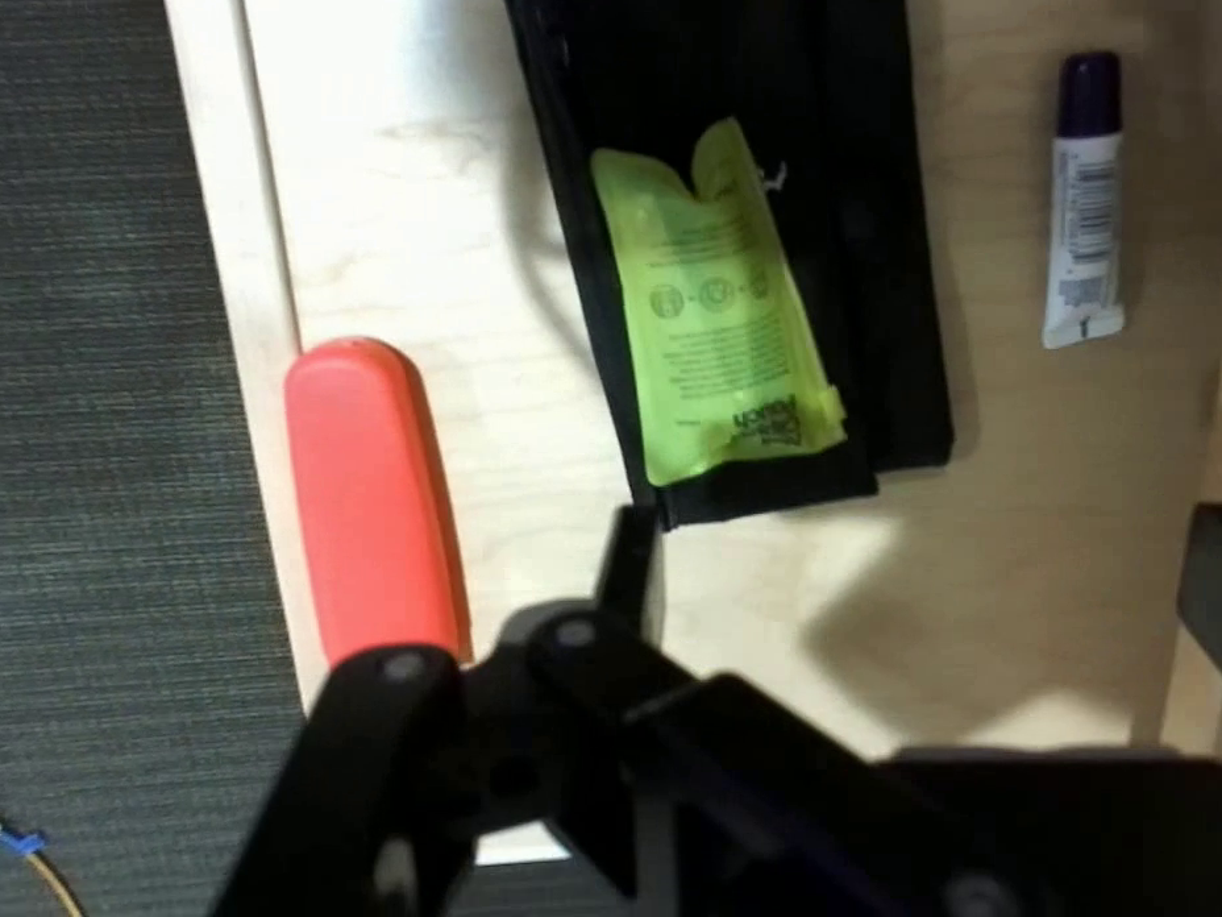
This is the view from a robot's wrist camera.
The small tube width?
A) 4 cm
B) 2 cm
B) 2 cm
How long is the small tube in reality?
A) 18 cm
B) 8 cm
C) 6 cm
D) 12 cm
B) 8 cm
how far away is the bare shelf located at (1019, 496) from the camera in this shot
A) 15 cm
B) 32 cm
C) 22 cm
B) 32 cm
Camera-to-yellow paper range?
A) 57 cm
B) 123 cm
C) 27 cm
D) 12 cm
C) 27 cm
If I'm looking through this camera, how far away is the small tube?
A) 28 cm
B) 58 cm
A) 28 cm
